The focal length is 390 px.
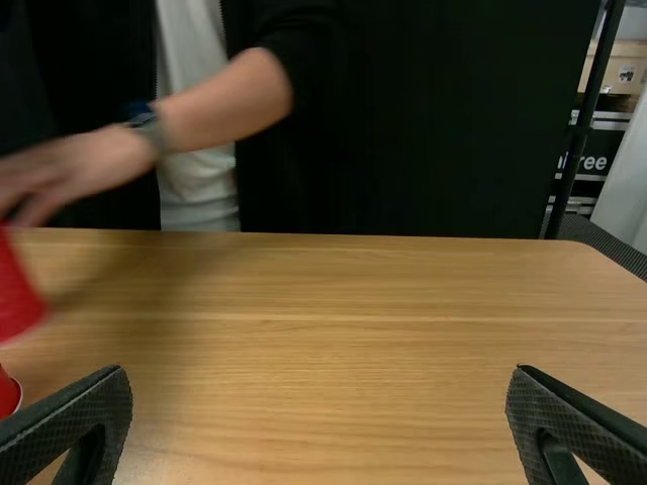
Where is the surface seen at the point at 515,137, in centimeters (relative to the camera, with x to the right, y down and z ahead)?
(39.8, -21.4, 78.2)

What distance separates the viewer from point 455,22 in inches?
27.15

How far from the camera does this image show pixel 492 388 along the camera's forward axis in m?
0.345

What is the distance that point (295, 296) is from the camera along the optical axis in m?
0.473

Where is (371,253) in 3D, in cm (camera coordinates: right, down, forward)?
(8.1, 1.3, 58.5)

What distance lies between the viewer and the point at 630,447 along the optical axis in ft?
0.190

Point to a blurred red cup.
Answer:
(15, 293)

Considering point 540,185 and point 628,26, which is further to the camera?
point 628,26

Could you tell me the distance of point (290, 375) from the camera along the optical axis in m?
0.354

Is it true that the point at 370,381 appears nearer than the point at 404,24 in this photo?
Yes

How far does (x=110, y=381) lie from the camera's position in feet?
0.286

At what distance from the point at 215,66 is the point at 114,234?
307 mm

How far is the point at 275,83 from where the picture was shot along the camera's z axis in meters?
0.510

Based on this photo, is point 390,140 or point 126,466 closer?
point 126,466

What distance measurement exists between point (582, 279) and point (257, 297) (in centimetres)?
44.0

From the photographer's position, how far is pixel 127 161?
16.83 inches

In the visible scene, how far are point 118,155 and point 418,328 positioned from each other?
37.3 centimetres

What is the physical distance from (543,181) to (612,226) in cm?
176.3
